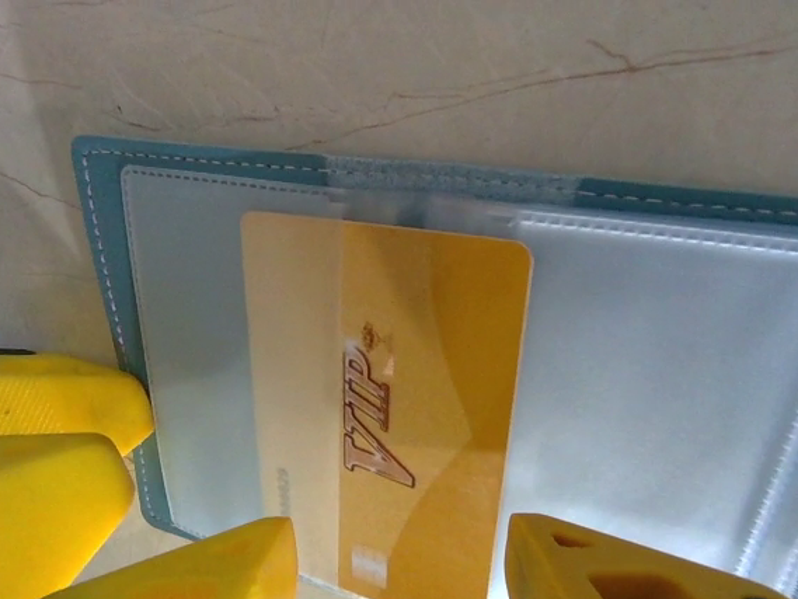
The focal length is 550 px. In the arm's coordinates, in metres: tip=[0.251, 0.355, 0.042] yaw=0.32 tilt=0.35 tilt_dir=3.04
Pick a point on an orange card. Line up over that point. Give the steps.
Orange card: pixel (411, 421)
Spot straight below the gripper: (426, 491)
Gap right in the image ≈ -0.002 m
Gap up in the image ≈ 0.015 m
Image right, in the arm's axes = (cos(yaw), sin(yaw)) = (cos(0.32), sin(0.32)) = (0.949, 0.315)
Image up, in the arm's axes = (-sin(yaw), cos(yaw)) = (-0.315, 0.949)
Move = gap right × image right + gap up × image up = -0.002 × (0.949, 0.315) + 0.015 × (-0.315, 0.949) = (-0.007, 0.014) m
Goal = tip + move = (0.251, 0.355) + (-0.007, 0.014) = (0.244, 0.369) m
Distance to move = √((-0.007)² + 0.014²) = 0.016 m
Already lined up (within 0.02 m)? 0.016 < 0.02, so yes
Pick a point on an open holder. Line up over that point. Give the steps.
Open holder: pixel (96, 211)
Spot straight below the gripper: (426, 491)
Gap right in the image ≈ -0.079 m
Gap up in the image ≈ 0.052 m
Image right, in the arm's axes = (cos(yaw), sin(yaw)) = (cos(0.32), sin(0.32)) = (0.949, 0.315)
Image up, in the arm's axes = (-sin(yaw), cos(yaw)) = (-0.315, 0.949)
Move = gap right × image right + gap up × image up = -0.079 × (0.949, 0.315) + 0.052 × (-0.315, 0.949) = (-0.091, 0.024) m
Goal = tip + move = (0.251, 0.355) + (-0.091, 0.024) = (0.160, 0.379) m
Distance to move = √((-0.091)² + 0.024²) = 0.094 m
Already lined up (within 0.02 m)? 0.094 ≥ 0.02, so no
